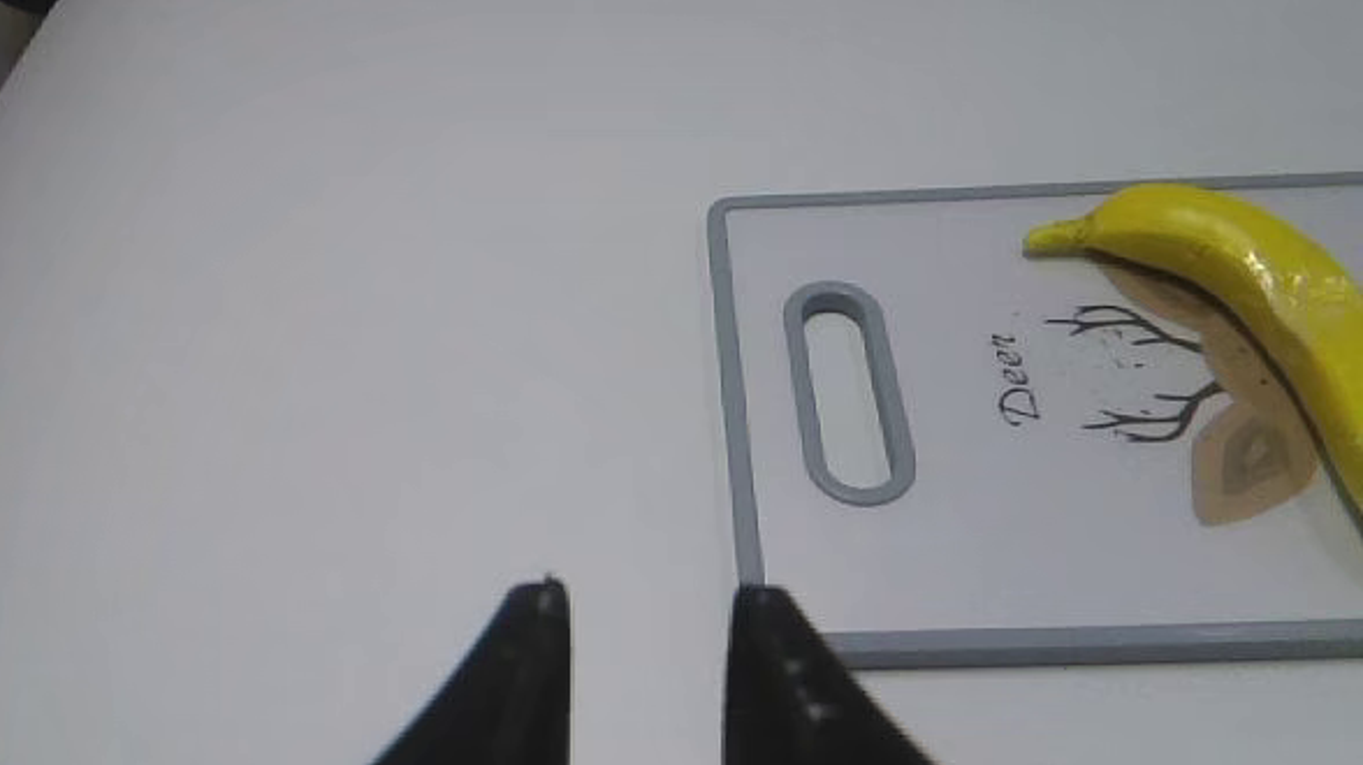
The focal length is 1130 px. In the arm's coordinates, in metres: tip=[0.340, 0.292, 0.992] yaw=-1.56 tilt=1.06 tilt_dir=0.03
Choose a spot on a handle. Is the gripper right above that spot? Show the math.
Handle: pixel (814, 300)
Where the gripper would land: below the picture
Offset right in the picture ≈ 0.068 m
Offset up in the picture ≈ 0.275 m
Picture right, in the arm's axes = (cos(yaw), sin(yaw)) = (cos(-1.56), sin(-1.56)) = (0.011, -1.000)
Picture up, in the arm's axes = (-sin(yaw), cos(yaw)) = (1.000, 0.011)
Move = offset right × picture right + offset up × picture up = 0.068 × (0.011, -1.000) + 0.275 × (1.000, 0.011) = (0.276, -0.065) m
Target = tip + move = (0.340, 0.292) + (0.276, -0.065) = (0.616, 0.227) m
Length of the move = √(0.276² + (-0.065)²) = 0.284 m
Lined up (within 0.02 m)? 0.284 ≥ 0.02, so no
